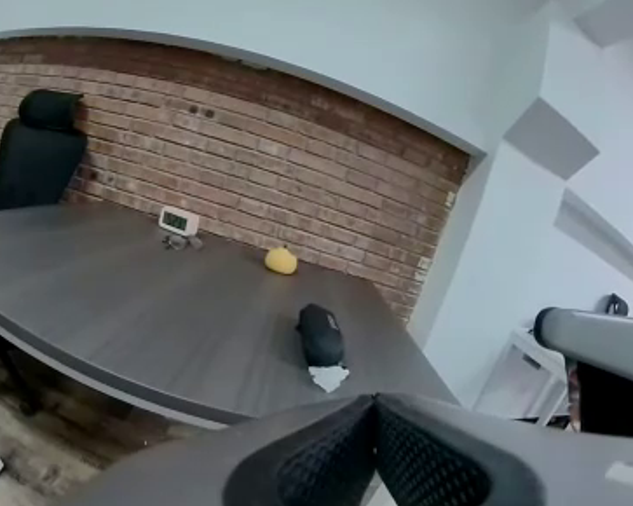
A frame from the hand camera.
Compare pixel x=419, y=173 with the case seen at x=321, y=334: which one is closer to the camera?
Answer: The case seen at x=321, y=334.
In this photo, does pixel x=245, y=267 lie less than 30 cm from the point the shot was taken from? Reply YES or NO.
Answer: NO.
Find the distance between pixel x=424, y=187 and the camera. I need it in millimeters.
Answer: 1021 mm.
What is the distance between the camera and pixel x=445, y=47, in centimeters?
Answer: 79.3 cm.
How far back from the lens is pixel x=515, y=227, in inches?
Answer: 33.7 in.
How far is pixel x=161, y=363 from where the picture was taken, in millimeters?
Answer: 310 mm.
